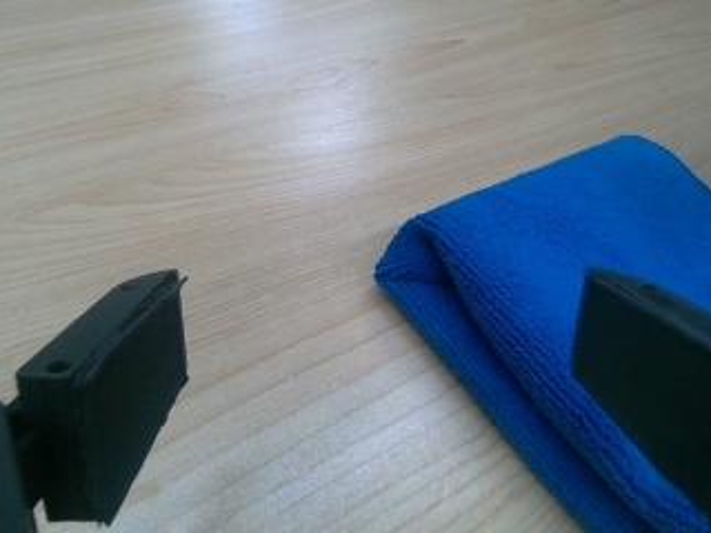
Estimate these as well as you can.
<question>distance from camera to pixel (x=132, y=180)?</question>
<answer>20.6 cm</answer>
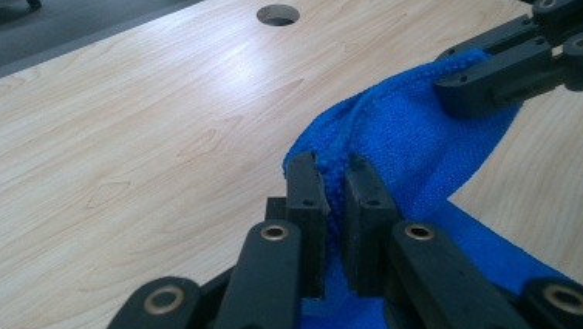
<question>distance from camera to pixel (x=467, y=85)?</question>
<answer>12.6 cm</answer>
